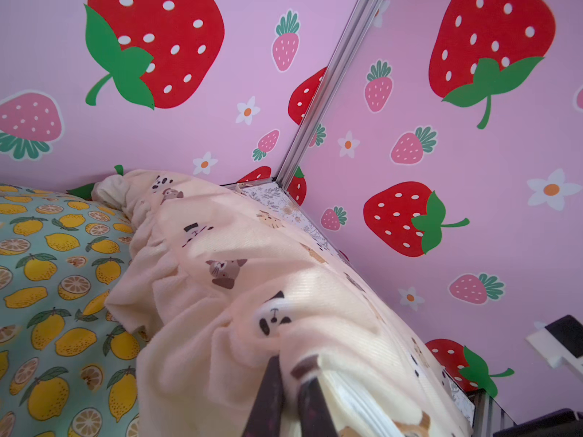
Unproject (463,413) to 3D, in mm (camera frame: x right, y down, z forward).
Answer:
(342, 362, 470)

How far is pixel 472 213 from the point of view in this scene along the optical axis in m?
0.479

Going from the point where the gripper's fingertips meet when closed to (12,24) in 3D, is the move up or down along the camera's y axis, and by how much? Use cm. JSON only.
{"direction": "up", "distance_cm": 23.7}

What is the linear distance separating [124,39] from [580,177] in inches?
26.88

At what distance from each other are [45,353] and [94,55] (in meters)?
0.319

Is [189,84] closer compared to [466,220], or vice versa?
[189,84]

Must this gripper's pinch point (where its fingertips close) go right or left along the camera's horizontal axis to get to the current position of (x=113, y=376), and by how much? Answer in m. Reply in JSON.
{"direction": "left", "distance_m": 0.128}

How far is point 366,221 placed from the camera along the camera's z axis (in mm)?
632

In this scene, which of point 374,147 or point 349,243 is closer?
point 374,147

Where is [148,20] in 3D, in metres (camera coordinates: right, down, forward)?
(-0.181, -0.235, 0.318)

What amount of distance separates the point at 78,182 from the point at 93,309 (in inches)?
11.80

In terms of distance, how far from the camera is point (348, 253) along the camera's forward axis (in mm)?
686

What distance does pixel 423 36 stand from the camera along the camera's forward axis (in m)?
0.477

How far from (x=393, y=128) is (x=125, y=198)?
0.523 meters

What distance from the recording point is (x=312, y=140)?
0.687 meters

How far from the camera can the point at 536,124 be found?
399mm

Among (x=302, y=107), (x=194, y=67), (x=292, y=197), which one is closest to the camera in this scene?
(x=194, y=67)

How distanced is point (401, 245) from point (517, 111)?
31.0cm

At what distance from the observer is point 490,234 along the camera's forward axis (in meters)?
0.466

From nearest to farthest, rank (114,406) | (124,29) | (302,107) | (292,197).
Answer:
(114,406) → (124,29) → (302,107) → (292,197)

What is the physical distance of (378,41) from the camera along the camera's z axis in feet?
1.740

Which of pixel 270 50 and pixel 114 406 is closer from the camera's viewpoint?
pixel 114 406

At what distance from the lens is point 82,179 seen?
0.400 meters

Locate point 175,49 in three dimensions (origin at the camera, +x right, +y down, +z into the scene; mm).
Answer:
(-167, -227, 358)

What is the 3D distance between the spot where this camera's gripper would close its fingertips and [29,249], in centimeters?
25.5

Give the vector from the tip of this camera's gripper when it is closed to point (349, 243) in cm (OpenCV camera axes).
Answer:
(16.0, 1.4, 58.4)

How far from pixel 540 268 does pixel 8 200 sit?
2.454 feet
